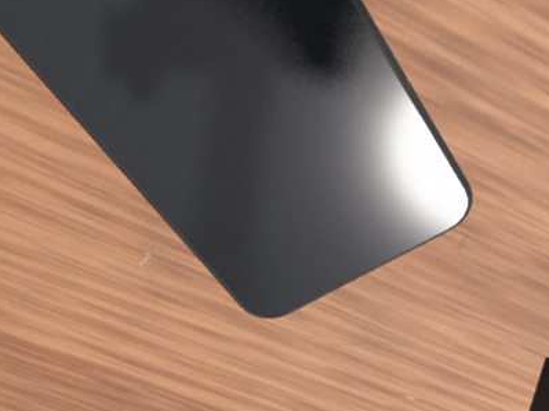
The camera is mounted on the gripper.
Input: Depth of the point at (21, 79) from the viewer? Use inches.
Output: I'd estimate 5.5 in.
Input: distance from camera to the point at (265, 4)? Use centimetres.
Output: The camera is 12.5 cm from the point at (265, 4).
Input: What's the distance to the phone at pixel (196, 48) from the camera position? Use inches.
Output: The depth is 5.1 in.
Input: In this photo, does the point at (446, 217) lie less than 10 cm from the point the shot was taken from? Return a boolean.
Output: false
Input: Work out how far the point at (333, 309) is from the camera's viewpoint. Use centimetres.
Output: Approximately 17.8 cm.
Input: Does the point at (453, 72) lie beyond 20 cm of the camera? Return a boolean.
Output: false
